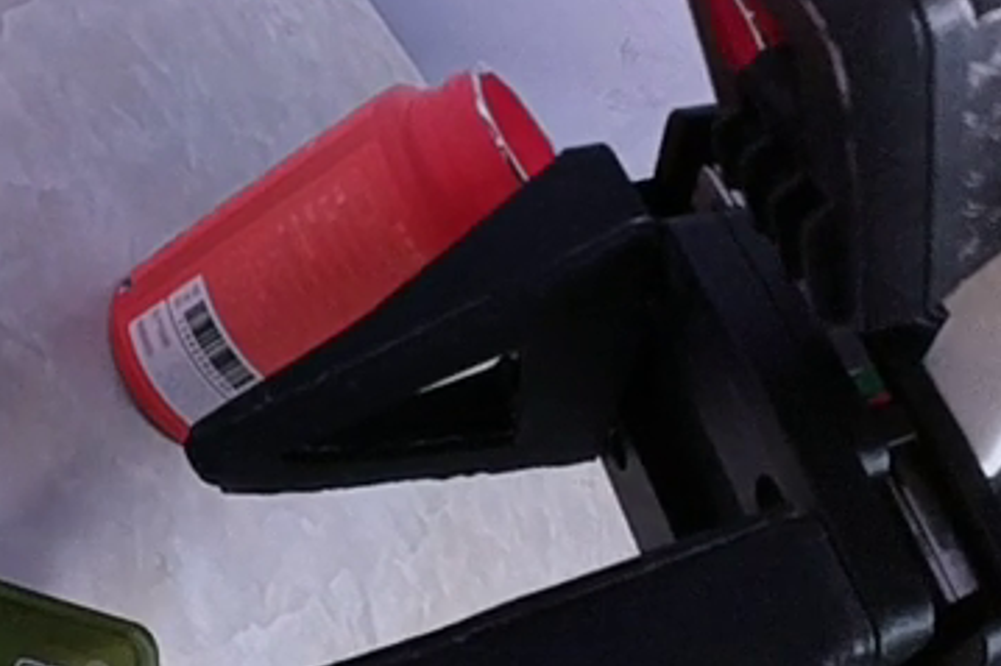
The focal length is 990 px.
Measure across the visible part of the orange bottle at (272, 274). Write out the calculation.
True size ~ 10.8 cm
Edge pixels: (124, 381), (516, 100)
Size in pixels = sqrt((516 - 124)**2 + (381 - 100)**2) = 482 px
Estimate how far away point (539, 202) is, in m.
0.144
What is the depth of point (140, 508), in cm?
20.8
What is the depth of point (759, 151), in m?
0.096
